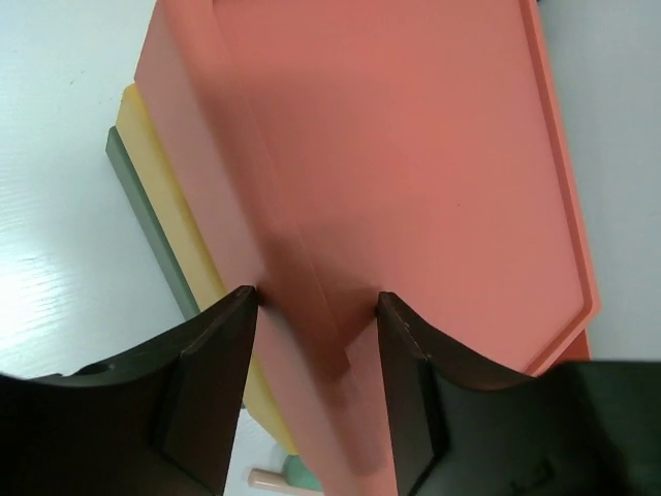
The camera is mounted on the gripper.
the surface at <252, 475> vs the surface at <323, 238> depth delta (centimetres): 21.7
est. distance the surface at <323, 238> to the surface at <258, 339> (centimetres): 5.4
additional distance the surface at <638, 273> beyond the surface at <308, 429> (centimetres): 46.3
